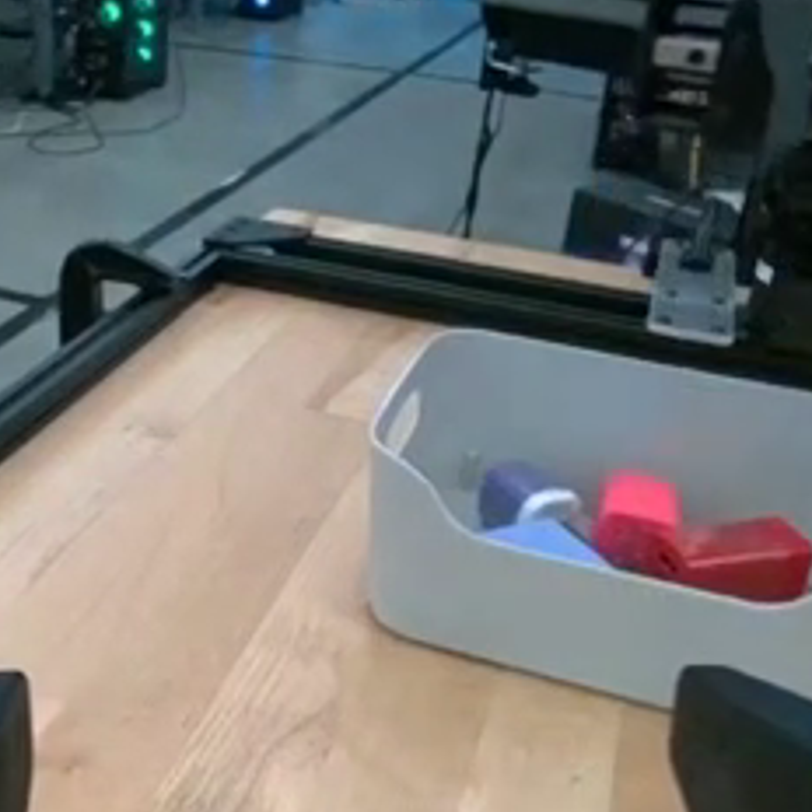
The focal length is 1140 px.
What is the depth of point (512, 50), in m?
1.147
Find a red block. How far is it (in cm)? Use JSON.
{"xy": [743, 561], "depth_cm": 42.5}
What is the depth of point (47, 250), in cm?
320.9
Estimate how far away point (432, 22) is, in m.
5.585
